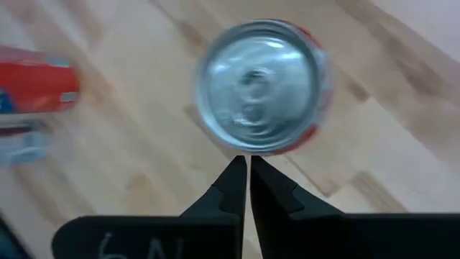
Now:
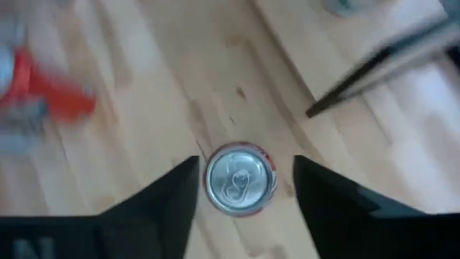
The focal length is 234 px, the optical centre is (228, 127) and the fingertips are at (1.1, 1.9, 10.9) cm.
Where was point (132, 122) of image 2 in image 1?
[124, 82]
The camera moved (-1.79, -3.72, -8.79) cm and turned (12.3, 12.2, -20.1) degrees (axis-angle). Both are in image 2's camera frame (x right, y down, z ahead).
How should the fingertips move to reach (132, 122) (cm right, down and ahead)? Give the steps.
Match in image 1: (124, 82)
Lens distortion: small
Without the rotation = (124, 82) rotated by (-12.3, -12.2, 20.1) degrees = (79, 85)
Shift in x = 79 − 132 = -53 px
Pixels from centre = 79 − 228 = -149 px
Depth = (focal length × move right − pixels from centre × move ahead) ÷ shift = (234 × (-1.79) − (-149) × (-8.79)) ÷ (-53) = (-418.86 − 1309.71) ÷ (-53) = -1728.57 ÷ (-53) = 32.6 cm
Right of the camera = (x − centre x) × depth ÷ focal length = (132 − 228) × 32.6 ÷ 234 = -13.4 cm
Down from the camera = (y − centre y) × depth ÷ focal length = (122 − 127) × 32.6 ÷ 234 = -0.7 cm
Offset = (right, down, depth) − fingertips = (-13.4, -0.7, 32.6) − (1.1, 1.9, 10.9) = (-14.5, -2.6, 21.7) cm
Between the fingers? no
